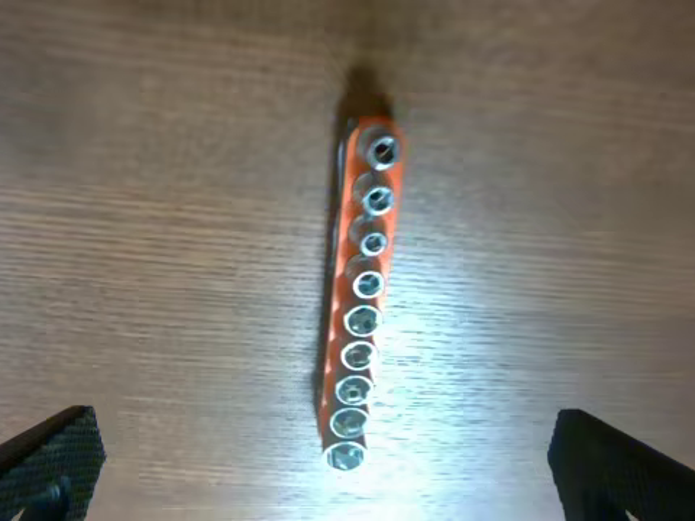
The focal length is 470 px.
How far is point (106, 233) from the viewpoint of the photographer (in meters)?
0.141

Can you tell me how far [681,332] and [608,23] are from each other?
12.2 centimetres

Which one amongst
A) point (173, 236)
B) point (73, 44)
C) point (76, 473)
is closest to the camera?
point (76, 473)

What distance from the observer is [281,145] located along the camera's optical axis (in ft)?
0.449

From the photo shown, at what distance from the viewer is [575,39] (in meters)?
0.136

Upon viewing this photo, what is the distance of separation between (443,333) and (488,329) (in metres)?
0.017

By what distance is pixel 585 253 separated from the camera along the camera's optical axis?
167mm

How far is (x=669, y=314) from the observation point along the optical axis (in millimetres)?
184

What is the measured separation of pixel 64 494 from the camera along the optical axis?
3.16 inches

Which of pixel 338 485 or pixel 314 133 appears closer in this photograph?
pixel 314 133

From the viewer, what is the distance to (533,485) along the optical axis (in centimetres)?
21.8

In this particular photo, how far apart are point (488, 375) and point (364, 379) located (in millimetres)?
59

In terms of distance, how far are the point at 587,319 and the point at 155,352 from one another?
158 millimetres

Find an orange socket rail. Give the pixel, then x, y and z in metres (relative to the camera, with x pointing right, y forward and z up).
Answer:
(358, 295), at (0.003, 0.142, -0.011)

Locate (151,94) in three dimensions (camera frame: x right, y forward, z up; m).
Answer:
(-0.054, 0.126, 0.046)

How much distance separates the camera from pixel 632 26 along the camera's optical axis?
5.38 inches

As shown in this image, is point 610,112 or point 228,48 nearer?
point 228,48

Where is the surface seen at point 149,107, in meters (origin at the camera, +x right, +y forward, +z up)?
(-0.055, 0.127, 0.043)
